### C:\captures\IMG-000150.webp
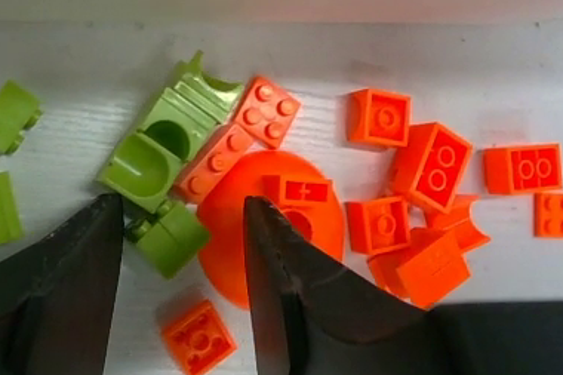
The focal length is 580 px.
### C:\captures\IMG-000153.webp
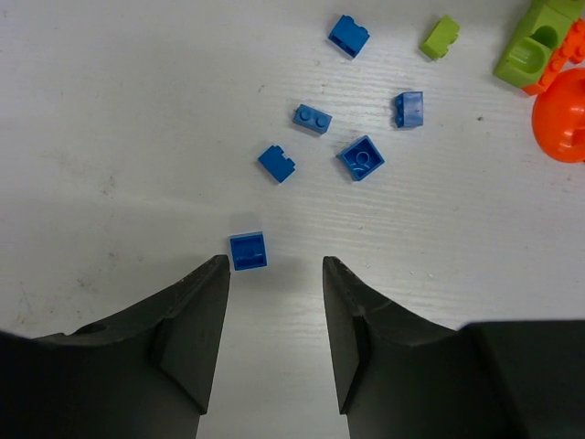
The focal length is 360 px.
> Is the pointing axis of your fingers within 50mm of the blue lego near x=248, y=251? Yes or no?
Yes.
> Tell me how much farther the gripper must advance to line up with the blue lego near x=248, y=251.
17mm.
